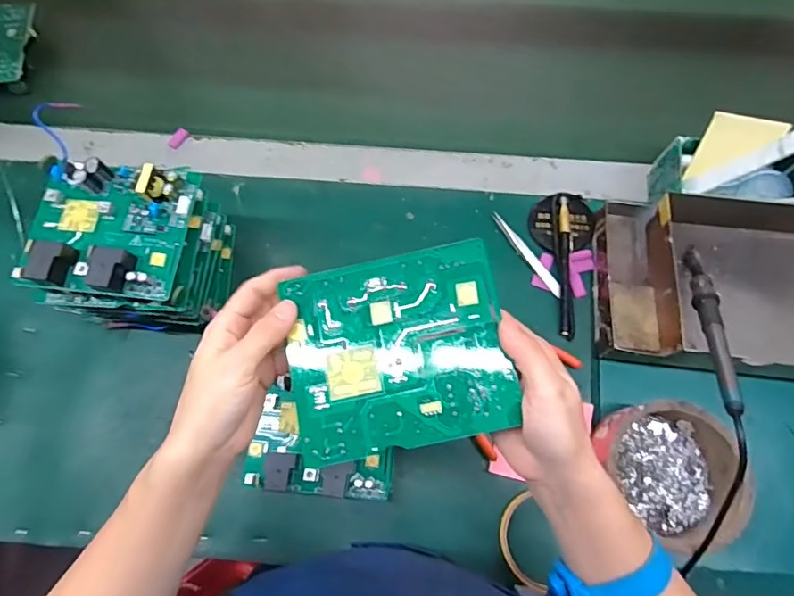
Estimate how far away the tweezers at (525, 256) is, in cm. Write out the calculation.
Edge pixels: (493, 211), (560, 297)
Physical size parallel to the image plane ≈ 11.9 cm
Apparent size = √((560 − 493)² + (297 − 211)²) = 109 px
Focal length ≈ 500 px
Distance from the camera = focal length × physical size / apparent size = 500 × 11.9 / 109 = 54.6 cm
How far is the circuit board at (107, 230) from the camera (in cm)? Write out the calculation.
Edge pixels: (28, 231), (199, 230)
Physical size parallel to the image plane ≈ 13.9 cm
Apparent size = √((199 − 28)² + (231 − 230)²) = 171 px
Distance from the camera = focal length × physical size / apparent size = 500 × 13.9 / 171 = 40.6 cm
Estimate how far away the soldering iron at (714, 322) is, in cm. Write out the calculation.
Edge pixels: (688, 247), (741, 414)
Physical size parallel to the image plane ≈ 16.0 cm
Apparent size = √((741 − 688)² + (414 − 247)²) = 175 px
Distance from the camera = focal length × physical size / apparent size = 500 × 16.0 / 175 = 45.7 cm
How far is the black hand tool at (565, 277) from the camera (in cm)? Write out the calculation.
Edge pixels: (564, 195), (567, 339)
Physical size parallel to the image plane ≈ 15.2 cm
Apparent size = √((567 − 564)² + (339 − 195)²) = 144 px
Distance from the camera = focal length × physical size / apparent size = 500 × 15.2 / 144 = 52.8 cm
